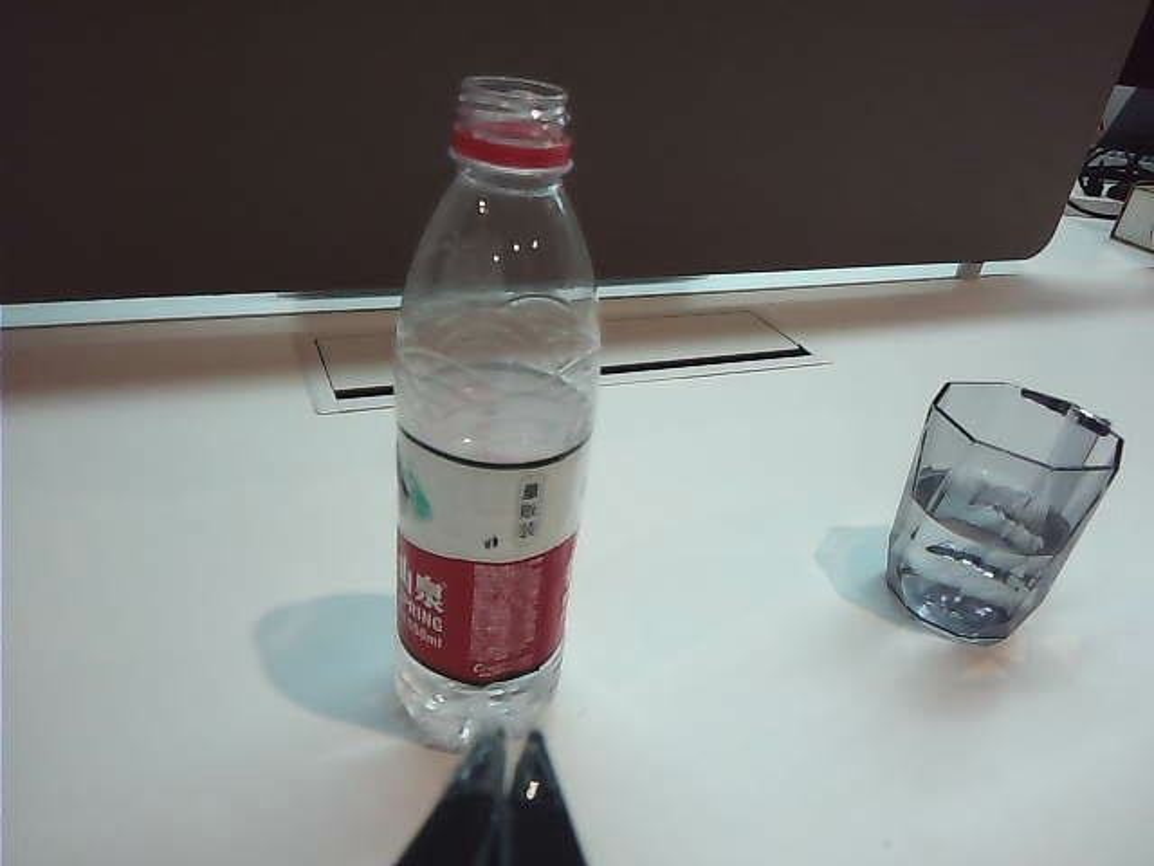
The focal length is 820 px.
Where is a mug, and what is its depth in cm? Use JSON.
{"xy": [996, 511], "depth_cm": 35.4}
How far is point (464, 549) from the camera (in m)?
0.256
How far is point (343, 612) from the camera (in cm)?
36.1
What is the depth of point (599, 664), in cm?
35.0
